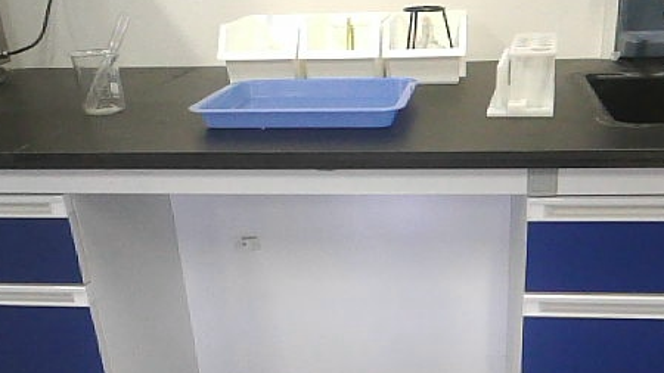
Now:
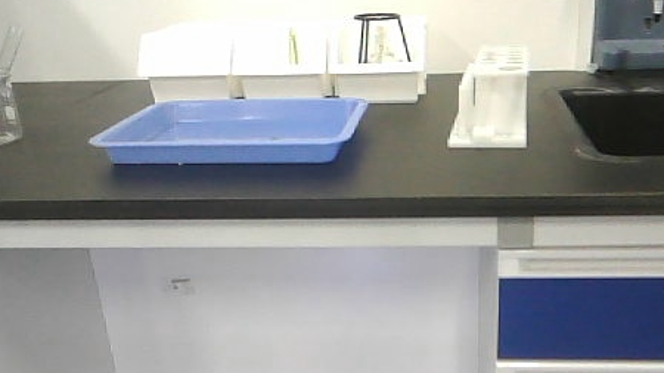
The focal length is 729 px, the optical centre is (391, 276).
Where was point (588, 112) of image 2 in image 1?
[609, 93]
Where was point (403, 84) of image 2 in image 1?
[446, 67]
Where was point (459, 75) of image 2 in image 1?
[496, 61]
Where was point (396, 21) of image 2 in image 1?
[440, 13]
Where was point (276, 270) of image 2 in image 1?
[332, 229]
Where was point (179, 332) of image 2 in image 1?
[246, 284]
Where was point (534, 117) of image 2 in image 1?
[561, 93]
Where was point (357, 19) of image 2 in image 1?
[407, 11]
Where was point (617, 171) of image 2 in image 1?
[628, 133]
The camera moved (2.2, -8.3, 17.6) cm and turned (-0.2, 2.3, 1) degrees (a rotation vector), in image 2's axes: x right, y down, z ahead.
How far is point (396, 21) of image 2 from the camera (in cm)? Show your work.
Match in image 1: (440, 13)
Lens distortion: small
Corrected for the turn = (440, 13) rotated by (0.2, -2.3, -1) degrees = (406, 10)
Disparity in y = 10 − 21 = -11 px
Pixels from centre = 10 − 276 = -266 px
Depth = (focal length × move down − pixels from centre × move ahead) ÷ disparity = (729 × (-8.3) − (-266) × 17.6) ÷ (-11) = (-6050.7 − (-4681.6)) ÷ (-11) = -1369.1 ÷ (-11) = 124.5 cm
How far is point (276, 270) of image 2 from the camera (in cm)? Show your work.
Match in image 1: (332, 229)
Lens distortion: small
Corrected for the turn = (332, 229) rotated by (0.2, -2.3, -1) degrees = (302, 228)
Disparity in y = 228 − 270 = -42 px
Pixels from centre = 228 − 276 = -48 px
Depth = (focal length × move down − pixels from centre × move ahead) ÷ disparity = (729 × (-8.3) − (-48) × 17.6) ÷ (-42) = (-6050.7 − (-844.8)) ÷ (-42) = -5205.9 ÷ (-42) = 123.9 cm
